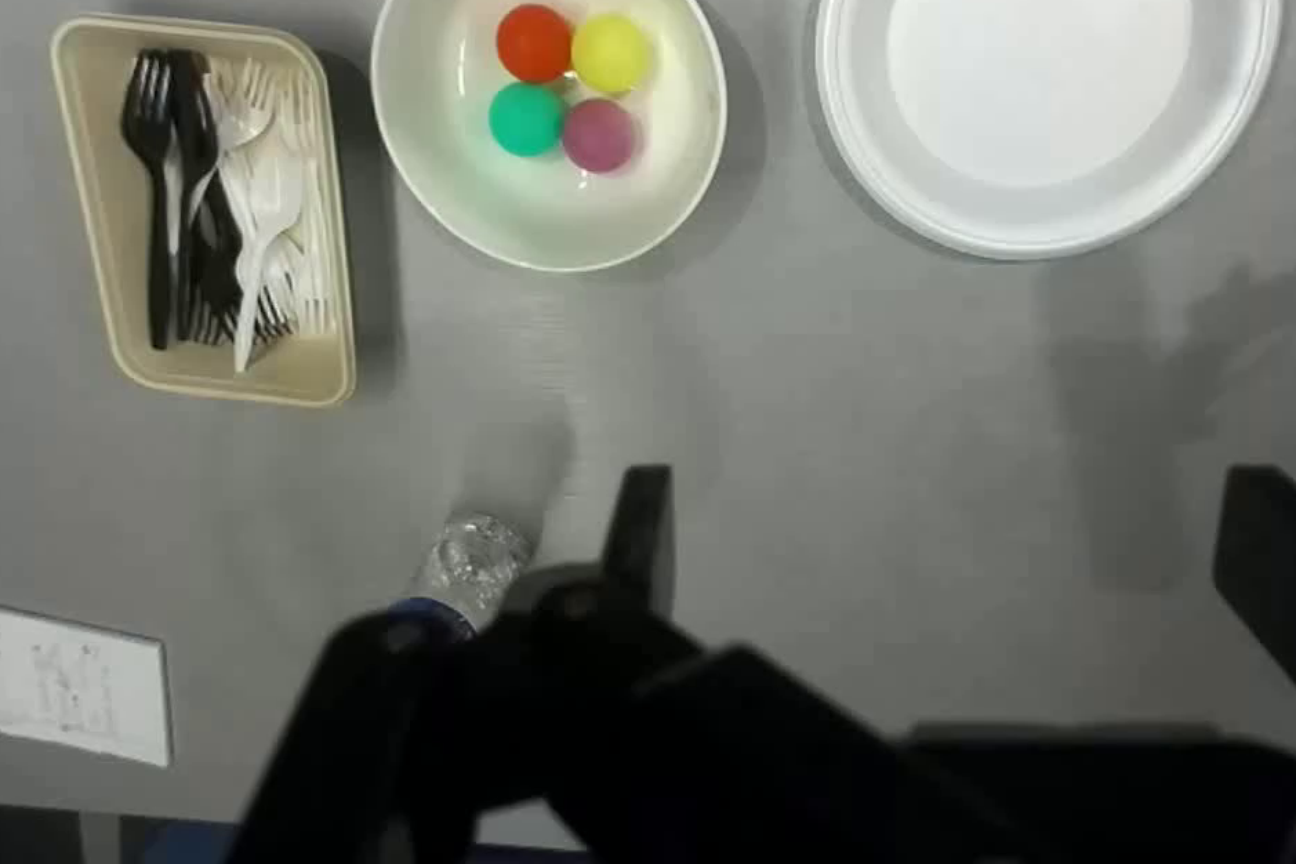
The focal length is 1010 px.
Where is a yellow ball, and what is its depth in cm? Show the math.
Location: (612, 53)
Edge pixels: (612, 13), (612, 97)
Size in pixels = 97 - 13 = 84 px
Actual size ≈ 4.1 cm
Depth = focal length * actual size / size in pixels = 1010 * 4.1 / 84 = 49.3 cm
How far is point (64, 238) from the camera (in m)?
0.64
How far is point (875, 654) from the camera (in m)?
0.71
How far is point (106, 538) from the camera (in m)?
0.74
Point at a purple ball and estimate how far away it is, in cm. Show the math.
Location: (603, 135)
Edge pixels: (562, 137), (636, 137)
Size in pixels = 636 - 562 = 74 px
Actual size ≈ 3.9 cm
Depth = focal length * actual size / size in pixels = 1010 * 3.9 / 74 = 53.2 cm
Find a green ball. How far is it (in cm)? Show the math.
Location: (527, 119)
Edge pixels: (487, 115), (562, 125)
Size in pixels = sqrt((562 - 487)^2 + (125 - 115)^2) = 76 px
Actual size ≈ 3.9 cm
Depth = focal length * actual size / size in pixels = 1010 * 3.9 / 76 = 51.8 cm
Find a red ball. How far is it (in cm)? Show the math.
Location: (533, 43)
Edge pixels: (534, 4), (534, 83)
Size in pixels = 83 - 4 = 79 px
Actual size ≈ 3.9 cm
Depth = focal length * actual size / size in pixels = 1010 * 3.9 / 79 = 49.9 cm
